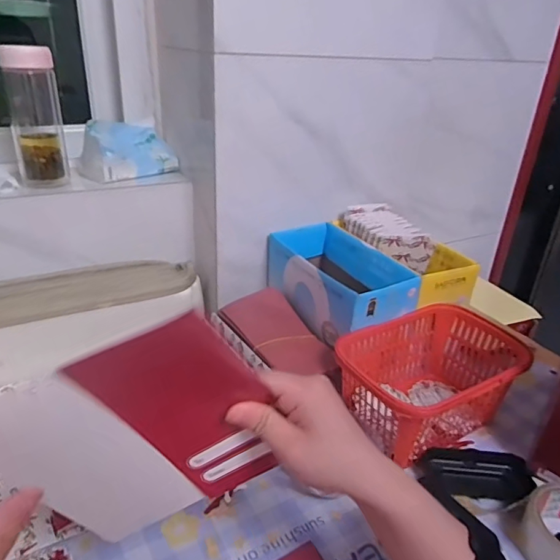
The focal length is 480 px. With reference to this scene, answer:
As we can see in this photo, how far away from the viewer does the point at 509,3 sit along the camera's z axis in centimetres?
92.1

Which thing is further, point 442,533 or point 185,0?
point 185,0

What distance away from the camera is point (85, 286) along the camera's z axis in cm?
67.2

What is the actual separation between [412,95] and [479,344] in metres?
0.423

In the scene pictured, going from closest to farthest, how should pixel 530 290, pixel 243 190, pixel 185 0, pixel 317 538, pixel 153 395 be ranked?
pixel 153 395 < pixel 317 538 < pixel 243 190 < pixel 185 0 < pixel 530 290

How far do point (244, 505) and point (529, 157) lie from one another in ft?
3.428

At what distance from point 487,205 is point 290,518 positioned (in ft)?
3.132

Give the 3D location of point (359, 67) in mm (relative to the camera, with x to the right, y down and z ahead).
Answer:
(118, -315, 704)

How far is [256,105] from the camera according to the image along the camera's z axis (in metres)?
0.647

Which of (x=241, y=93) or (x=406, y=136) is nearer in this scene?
(x=241, y=93)

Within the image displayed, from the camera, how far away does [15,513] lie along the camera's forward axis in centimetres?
22.7

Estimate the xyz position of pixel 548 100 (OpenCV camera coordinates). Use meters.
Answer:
(0.611, -0.409, 1.086)

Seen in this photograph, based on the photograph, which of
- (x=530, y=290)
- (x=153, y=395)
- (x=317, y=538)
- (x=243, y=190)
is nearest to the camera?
(x=153, y=395)

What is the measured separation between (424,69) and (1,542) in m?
0.799

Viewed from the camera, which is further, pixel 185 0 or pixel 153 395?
pixel 185 0

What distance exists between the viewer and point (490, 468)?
21.08 inches

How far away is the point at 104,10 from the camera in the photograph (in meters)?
0.760

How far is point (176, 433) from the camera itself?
1.036ft

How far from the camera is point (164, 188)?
74.1cm

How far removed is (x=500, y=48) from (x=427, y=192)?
0.314 metres

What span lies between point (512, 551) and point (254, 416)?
1.106ft

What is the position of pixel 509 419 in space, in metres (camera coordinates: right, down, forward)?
(0.304, 0.184, 0.631)

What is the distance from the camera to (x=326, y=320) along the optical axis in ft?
2.117
